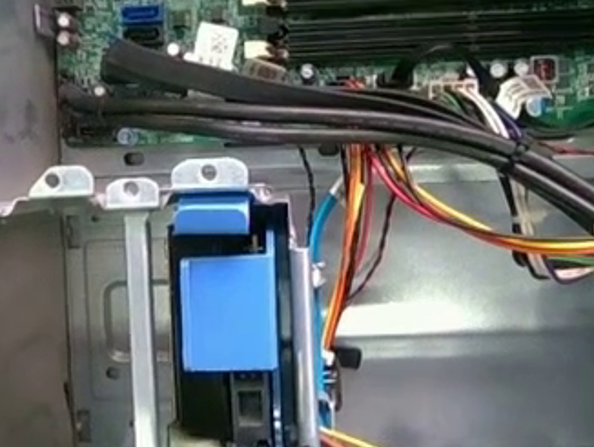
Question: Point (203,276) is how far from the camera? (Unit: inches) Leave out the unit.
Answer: 6.4

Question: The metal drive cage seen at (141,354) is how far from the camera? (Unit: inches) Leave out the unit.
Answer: 6.6

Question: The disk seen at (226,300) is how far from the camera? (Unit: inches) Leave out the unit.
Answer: 6.4

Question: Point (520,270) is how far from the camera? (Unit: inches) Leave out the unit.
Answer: 12.9

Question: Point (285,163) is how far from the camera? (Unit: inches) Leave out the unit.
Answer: 12.1

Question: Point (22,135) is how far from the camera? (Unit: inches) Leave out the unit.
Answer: 10.4

